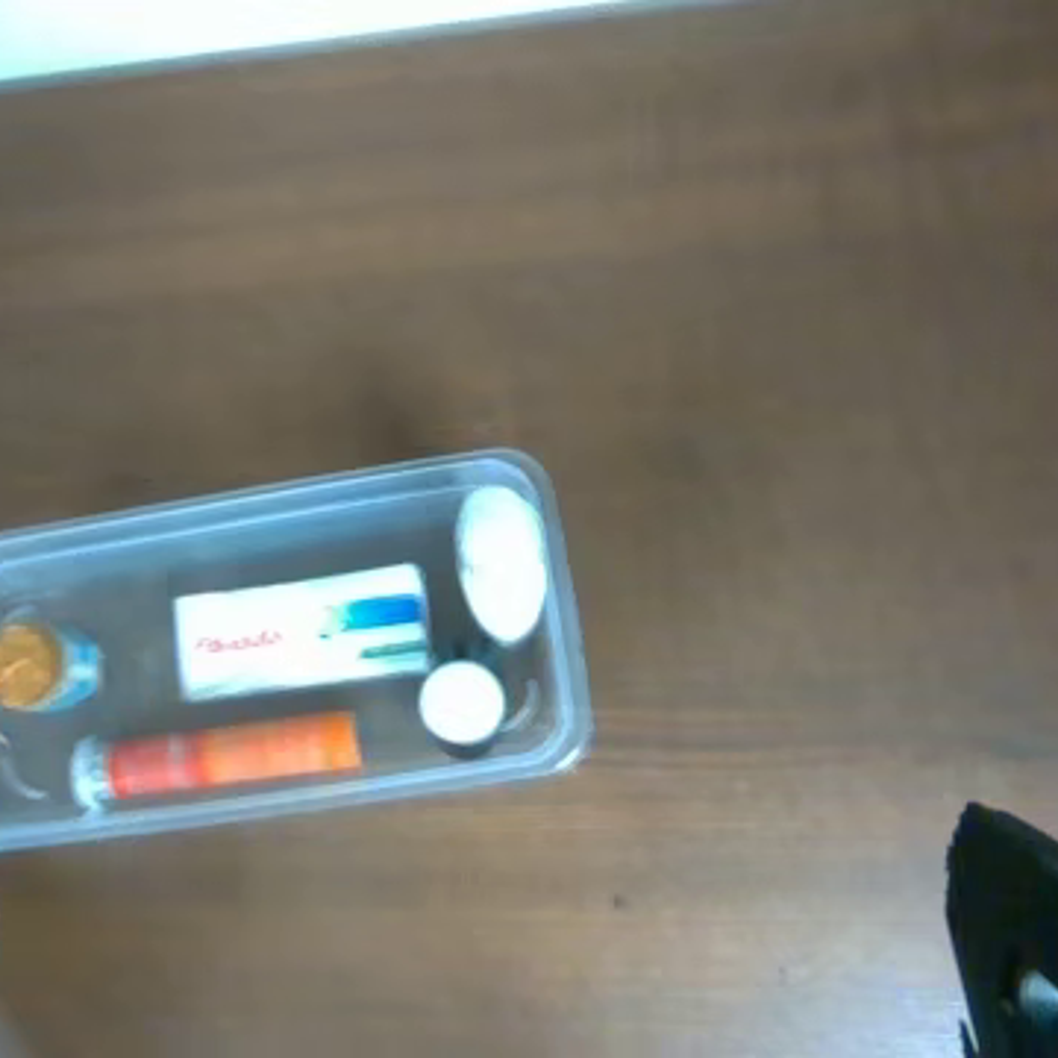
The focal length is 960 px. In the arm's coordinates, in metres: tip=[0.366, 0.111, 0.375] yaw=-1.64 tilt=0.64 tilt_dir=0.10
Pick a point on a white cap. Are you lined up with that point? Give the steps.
White cap: at (501, 527)
Spot straight below the gripper: (513, 754)
Gap right in the picture ≈ -0.001 m
Gap up in the picture ≈ 0.090 m
Picture right, in the arm's axes = (cos(yaw), sin(yaw)) = (cos(-1.64), sin(-1.64)) = (-0.069, -0.998)
Picture up, in the arm's axes = (-sin(yaw), cos(yaw)) = (0.998, -0.069)
Move = gap right × picture right + gap up × picture up = -0.001 × (-0.069, -0.998) + 0.090 × (0.998, -0.069) = (0.090, -0.005) m
Goal = tip + move = (0.366, 0.111) + (0.090, -0.005) = (0.456, 0.106) m
Distance to move = √(0.090² + (-0.005)²) = 0.090 m
Lined up (within 0.02 m)? 0.090 ≥ 0.02, so no
